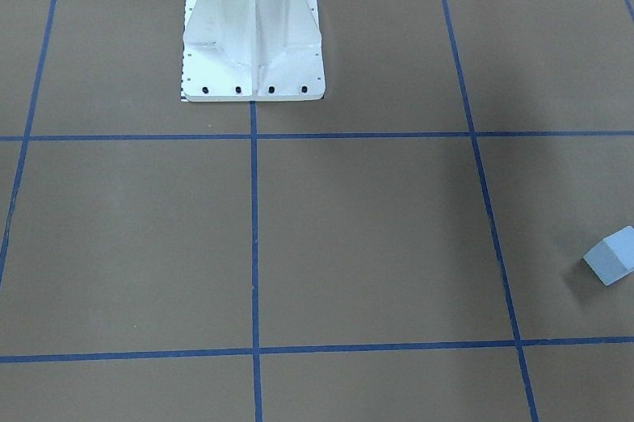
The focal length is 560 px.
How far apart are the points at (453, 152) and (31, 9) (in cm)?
85.7
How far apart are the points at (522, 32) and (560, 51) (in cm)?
8.2
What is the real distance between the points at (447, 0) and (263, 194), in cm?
61.4
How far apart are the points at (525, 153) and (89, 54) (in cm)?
83.4
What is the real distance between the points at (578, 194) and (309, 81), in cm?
52.0
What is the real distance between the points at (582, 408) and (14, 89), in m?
1.092
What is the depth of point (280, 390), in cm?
81.1
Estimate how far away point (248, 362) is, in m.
0.823
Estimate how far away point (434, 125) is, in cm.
102.3
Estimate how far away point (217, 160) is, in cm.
96.9
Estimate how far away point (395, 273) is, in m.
0.894
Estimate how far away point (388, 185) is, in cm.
96.5
